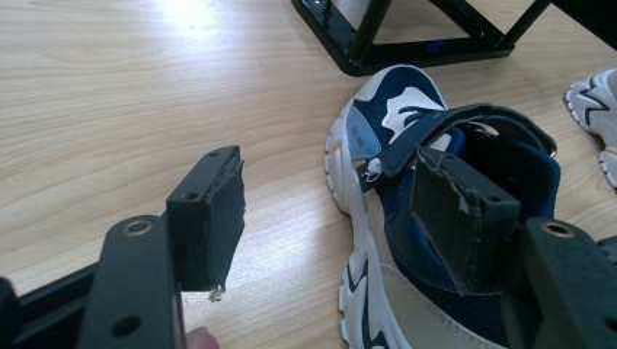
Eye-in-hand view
Between pixel (431, 327) and pixel (109, 182), what's the distance? Answer in meters. It's about 0.177 m.
Is pixel (235, 281) further back in the scene than pixel (226, 224)? Yes or no? yes
Who's farther from the camera here, pixel (109, 182) or pixel (431, 327)? It's pixel (109, 182).
At what distance from the camera does pixel (229, 31) appear? Answer in meters. The depth is 0.281 m.
Which has the larger depth value, pixel (127, 167) or pixel (405, 147)? Farther: pixel (127, 167)
Pixel (127, 167) to pixel (235, 281), how far? Answer in meters. 0.093 m or so.
